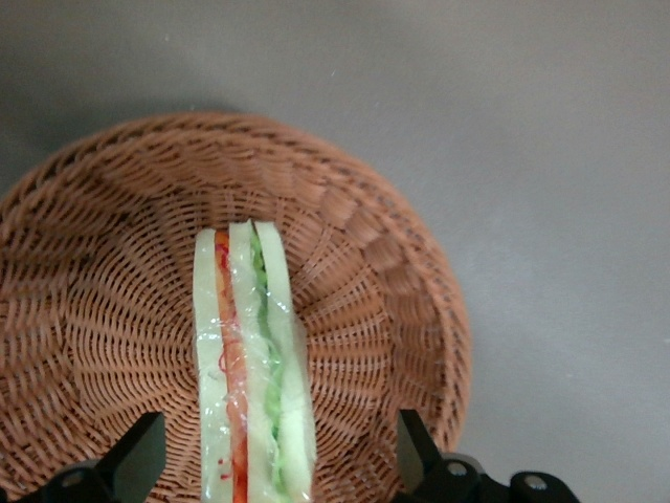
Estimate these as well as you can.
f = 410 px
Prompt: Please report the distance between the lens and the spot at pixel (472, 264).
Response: ~0.279 m

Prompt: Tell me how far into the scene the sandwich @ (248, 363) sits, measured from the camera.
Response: ~0.190 m

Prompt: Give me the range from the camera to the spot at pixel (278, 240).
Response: ~0.232 m

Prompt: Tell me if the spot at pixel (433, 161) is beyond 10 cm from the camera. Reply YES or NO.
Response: YES

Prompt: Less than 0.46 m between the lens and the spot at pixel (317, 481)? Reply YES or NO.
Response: YES

